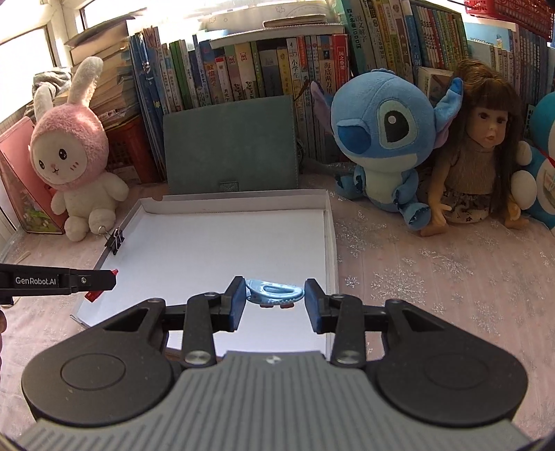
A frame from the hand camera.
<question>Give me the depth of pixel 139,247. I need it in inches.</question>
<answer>Depth: 13.5 in.</answer>
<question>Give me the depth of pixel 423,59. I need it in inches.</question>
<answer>Depth: 12.5 in.</answer>
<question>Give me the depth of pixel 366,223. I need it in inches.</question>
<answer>Depth: 13.0 in.</answer>
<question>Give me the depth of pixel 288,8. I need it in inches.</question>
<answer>Depth: 16.1 in.</answer>
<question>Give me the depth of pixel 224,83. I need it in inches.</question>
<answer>Depth: 14.6 in.</answer>
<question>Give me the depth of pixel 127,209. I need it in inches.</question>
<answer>Depth: 16.4 in.</answer>
